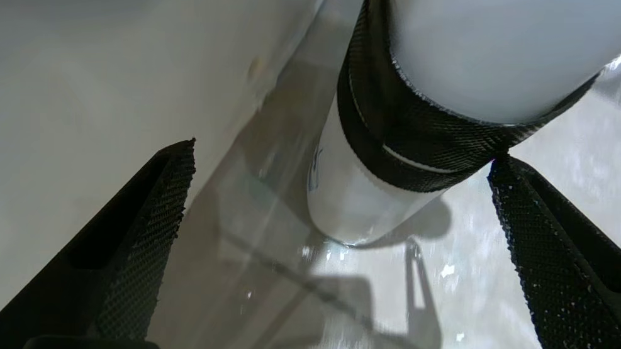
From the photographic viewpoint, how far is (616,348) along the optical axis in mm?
69

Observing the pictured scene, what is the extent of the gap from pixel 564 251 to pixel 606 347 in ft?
0.065

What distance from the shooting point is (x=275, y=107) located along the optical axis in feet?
0.866

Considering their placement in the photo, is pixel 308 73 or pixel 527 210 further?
pixel 308 73

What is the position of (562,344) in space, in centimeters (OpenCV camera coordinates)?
(5.2, 3.5, 8.2)

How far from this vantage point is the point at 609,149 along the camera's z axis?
0.266 metres

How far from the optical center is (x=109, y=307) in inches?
2.65

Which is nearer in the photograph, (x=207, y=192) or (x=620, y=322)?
(x=620, y=322)

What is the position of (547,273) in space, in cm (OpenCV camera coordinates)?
(5.2, 2.2, 8.9)

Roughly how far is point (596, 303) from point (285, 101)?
0.711ft

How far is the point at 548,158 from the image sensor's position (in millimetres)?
261

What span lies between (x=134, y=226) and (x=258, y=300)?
0.155 meters

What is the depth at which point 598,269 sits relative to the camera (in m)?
0.084

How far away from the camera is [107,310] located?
0.067 m

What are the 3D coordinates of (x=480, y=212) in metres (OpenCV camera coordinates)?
(0.104, 0.023, 0.248)

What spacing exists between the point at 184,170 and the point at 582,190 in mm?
254

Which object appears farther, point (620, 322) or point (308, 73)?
point (308, 73)

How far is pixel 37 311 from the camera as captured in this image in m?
0.063

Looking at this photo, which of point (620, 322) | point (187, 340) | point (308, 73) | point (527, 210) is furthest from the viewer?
point (308, 73)

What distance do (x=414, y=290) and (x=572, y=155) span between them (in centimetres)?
14.0

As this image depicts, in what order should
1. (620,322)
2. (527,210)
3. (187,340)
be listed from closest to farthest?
(620,322) → (527,210) → (187,340)

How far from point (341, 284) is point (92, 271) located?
17.5cm

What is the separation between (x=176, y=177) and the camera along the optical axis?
10.4cm
